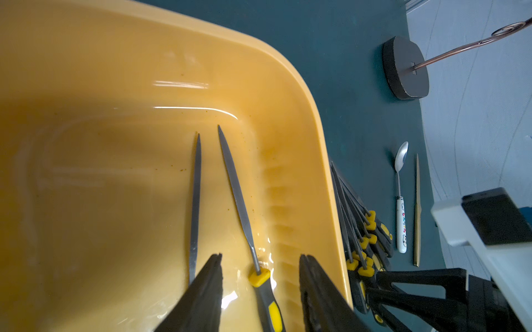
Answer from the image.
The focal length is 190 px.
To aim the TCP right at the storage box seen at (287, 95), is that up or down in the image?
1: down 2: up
2
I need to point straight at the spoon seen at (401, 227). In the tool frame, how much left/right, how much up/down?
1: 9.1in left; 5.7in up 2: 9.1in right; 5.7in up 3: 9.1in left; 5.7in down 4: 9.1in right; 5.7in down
4
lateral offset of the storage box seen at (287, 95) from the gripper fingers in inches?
0.6in right
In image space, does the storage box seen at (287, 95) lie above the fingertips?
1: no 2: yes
2
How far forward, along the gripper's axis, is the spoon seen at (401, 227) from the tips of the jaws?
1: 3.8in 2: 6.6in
2
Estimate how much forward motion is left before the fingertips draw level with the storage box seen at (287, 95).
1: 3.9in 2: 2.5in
2
